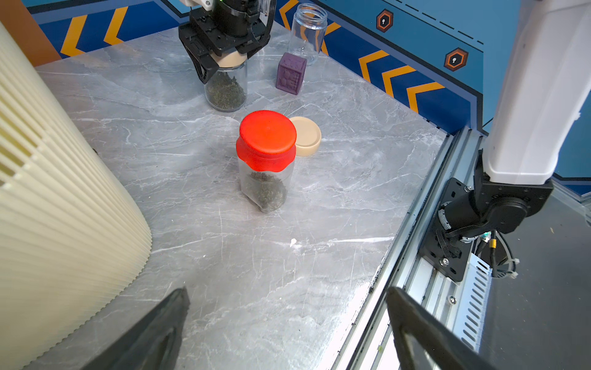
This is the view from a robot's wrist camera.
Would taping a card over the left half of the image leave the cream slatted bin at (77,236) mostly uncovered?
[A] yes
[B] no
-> B
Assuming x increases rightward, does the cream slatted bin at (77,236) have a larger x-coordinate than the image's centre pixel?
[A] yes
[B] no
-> B
